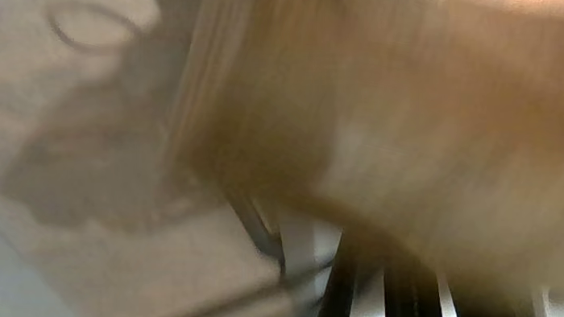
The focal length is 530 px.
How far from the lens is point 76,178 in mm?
820

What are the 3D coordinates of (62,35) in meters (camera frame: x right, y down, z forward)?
(-0.267, -0.151, 0.704)

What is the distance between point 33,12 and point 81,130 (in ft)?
0.539

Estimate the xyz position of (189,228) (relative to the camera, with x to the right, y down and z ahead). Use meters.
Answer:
(-0.144, 0.114, 0.871)

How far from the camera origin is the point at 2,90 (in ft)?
2.444

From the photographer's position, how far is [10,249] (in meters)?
0.897

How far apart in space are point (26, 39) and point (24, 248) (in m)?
0.356

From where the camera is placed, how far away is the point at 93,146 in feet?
2.591

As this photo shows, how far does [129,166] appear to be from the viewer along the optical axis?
0.808 m

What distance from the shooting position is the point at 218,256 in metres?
0.905

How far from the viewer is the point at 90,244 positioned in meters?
0.887

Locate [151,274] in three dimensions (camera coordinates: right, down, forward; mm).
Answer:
(-217, 199, 926)

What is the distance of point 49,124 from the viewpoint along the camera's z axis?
30.37 inches

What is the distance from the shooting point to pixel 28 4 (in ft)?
2.243
